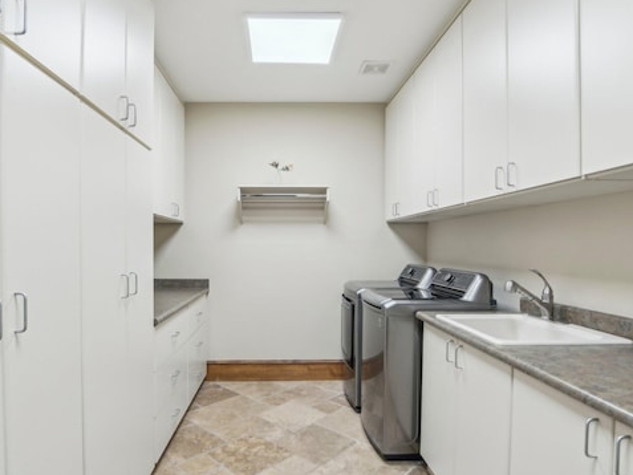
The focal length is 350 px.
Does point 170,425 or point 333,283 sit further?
point 333,283

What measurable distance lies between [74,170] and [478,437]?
1.82m

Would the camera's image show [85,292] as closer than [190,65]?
Yes

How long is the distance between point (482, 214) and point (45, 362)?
2582 millimetres

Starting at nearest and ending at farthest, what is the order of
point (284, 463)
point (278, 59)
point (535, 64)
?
point (535, 64), point (284, 463), point (278, 59)

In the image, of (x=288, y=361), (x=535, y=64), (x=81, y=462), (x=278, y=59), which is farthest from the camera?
(x=288, y=361)

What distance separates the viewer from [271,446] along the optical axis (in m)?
2.13

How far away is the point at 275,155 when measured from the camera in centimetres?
334

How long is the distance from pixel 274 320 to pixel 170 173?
5.38ft

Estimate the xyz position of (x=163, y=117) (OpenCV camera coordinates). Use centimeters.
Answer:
(-118, -92, 261)

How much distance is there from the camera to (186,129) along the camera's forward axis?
3252 millimetres

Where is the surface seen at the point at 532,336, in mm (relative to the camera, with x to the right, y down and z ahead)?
(1069, 501, 1828)

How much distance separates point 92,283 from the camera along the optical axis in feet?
3.86

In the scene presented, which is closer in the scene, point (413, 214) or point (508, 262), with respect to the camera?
point (508, 262)

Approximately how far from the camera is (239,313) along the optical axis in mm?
3267

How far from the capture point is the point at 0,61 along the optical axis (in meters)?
0.77

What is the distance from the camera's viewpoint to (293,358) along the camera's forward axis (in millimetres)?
3305

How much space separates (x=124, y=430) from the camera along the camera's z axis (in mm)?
1391

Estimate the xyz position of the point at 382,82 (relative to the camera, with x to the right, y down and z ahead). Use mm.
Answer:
(529, -1275, 3017)

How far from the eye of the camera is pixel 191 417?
2.45 metres

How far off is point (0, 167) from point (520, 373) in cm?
164

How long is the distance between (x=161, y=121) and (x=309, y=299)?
2.00 m

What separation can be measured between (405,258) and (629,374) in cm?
239
